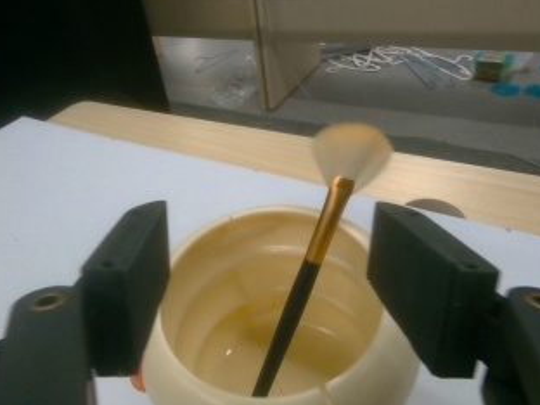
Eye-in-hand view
**Question:** What is the true 3D distance from the makeup brush @ <305, 289> to point <262, 99>?
A. 84 cm
B. 156 cm
C. 24 cm
D. 45 cm
**Answer:** B.

**Question:** How far from the camera would you say point <341, 276> is?
A. 11 cm
B. 17 cm
**Answer:** B.

**Question:** Taking depth into account, what's the distance between point <469, 57> and point <341, 276>?
A. 380 cm
B. 203 cm
**Answer:** B.

